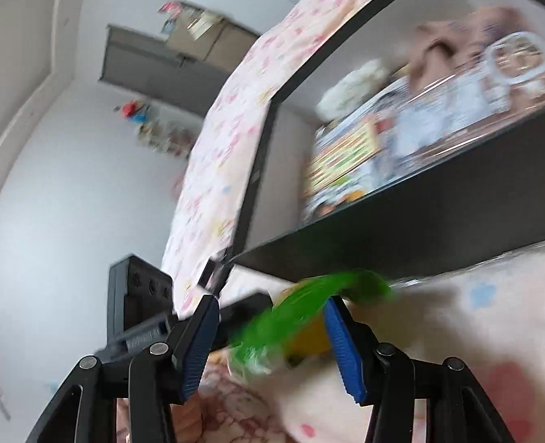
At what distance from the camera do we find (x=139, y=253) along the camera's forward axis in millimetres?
2091

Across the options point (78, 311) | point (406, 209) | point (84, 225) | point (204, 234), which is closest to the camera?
point (406, 209)

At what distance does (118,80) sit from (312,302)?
132.00 inches

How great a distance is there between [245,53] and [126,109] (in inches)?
62.58

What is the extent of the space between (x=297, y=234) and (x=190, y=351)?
7.8cm

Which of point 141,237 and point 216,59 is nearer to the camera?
point 216,59

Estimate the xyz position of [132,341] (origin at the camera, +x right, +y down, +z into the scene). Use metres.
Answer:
(-0.096, 0.081, 0.138)

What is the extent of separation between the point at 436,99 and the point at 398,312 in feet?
0.502

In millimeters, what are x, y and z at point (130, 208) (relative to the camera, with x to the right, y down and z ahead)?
(-1372, -135, 2157)

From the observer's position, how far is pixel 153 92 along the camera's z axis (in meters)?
2.498

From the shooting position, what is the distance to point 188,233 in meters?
0.785

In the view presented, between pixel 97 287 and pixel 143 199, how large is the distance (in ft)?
3.133

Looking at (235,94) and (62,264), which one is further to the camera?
(62,264)

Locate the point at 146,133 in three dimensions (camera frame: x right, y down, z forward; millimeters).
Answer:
(-1356, -963, 2369)

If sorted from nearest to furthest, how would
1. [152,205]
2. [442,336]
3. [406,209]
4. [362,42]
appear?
[406,209] < [442,336] < [362,42] < [152,205]

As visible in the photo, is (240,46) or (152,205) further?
(152,205)

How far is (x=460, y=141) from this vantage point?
110mm

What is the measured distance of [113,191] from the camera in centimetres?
210.8

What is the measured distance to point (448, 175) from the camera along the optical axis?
6.9 cm

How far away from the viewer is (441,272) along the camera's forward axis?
0.459 ft

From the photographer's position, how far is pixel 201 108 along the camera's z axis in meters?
2.741

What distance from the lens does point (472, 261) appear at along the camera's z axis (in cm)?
11.8

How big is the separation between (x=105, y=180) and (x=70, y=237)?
67.0cm
